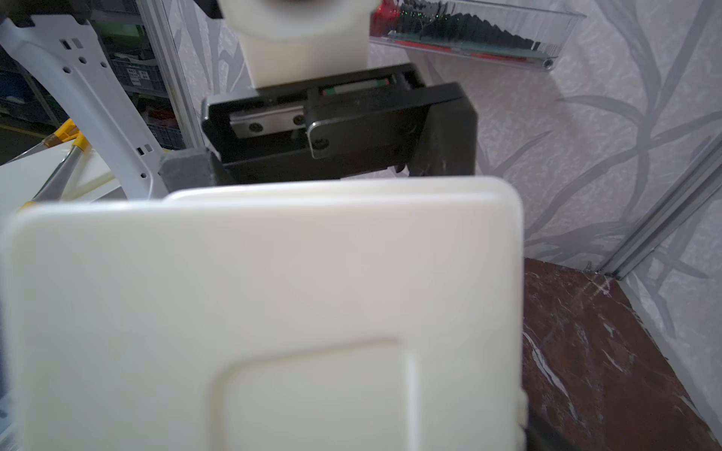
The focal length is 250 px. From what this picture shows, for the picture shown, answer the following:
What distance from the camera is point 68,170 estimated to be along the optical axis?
42.9 cm

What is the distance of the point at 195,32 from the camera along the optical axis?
0.531m

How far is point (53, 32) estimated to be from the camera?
0.757ft

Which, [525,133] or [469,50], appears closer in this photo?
[469,50]

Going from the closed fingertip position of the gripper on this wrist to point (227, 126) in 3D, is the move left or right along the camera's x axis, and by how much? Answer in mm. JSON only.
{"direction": "left", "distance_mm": 54}

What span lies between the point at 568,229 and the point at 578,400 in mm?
327

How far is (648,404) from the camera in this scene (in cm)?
33.7

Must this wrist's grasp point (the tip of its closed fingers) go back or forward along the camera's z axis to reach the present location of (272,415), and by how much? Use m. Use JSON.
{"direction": "back", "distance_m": 0.042}

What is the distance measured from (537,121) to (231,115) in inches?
20.77

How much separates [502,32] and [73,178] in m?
0.724

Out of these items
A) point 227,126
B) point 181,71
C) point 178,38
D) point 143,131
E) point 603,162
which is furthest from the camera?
point 181,71

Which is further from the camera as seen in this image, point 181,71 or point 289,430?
point 181,71

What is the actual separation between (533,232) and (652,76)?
28.9cm

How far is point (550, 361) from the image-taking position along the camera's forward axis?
0.371m

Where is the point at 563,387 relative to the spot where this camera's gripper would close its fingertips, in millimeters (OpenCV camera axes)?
(288, 154, 251)

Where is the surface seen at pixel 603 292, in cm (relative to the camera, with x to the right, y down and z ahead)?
(46.8, 11.3, 47.1)

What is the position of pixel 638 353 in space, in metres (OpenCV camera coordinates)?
(0.440, 0.181, 0.388)

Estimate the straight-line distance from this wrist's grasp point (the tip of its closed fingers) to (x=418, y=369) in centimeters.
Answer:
4.6

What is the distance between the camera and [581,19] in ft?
1.199

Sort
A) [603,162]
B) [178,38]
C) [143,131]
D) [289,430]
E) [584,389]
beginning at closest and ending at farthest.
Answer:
[289,430] < [143,131] < [584,389] < [603,162] < [178,38]

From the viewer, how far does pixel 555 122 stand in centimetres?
44.1

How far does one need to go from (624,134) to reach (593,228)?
7.08 inches

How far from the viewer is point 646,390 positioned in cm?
34.9

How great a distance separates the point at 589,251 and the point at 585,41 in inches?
15.19

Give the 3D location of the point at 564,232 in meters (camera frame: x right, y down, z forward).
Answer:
(0.451, 0.011, 0.539)

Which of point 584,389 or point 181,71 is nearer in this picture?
point 584,389

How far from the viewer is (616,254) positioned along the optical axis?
1.695 feet
